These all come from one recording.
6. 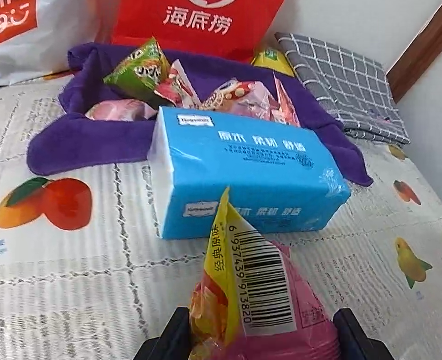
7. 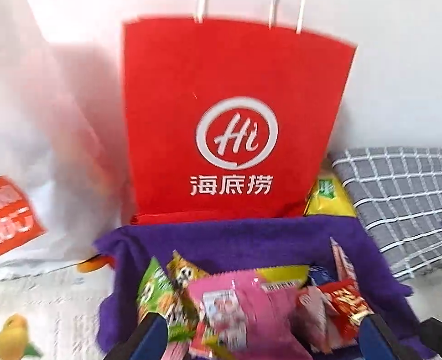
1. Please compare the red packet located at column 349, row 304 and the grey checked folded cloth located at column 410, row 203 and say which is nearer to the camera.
The red packet
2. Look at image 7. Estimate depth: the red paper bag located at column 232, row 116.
273 mm
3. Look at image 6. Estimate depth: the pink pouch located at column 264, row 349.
81 mm
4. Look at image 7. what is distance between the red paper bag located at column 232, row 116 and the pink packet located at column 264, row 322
190 mm
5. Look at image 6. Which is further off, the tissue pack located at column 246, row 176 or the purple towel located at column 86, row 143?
The purple towel
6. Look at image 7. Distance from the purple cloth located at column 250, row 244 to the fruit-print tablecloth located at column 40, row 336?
287 mm
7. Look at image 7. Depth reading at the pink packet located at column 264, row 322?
186 mm
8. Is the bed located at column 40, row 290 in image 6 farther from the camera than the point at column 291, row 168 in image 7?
No
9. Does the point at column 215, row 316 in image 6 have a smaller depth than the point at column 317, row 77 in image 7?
Yes
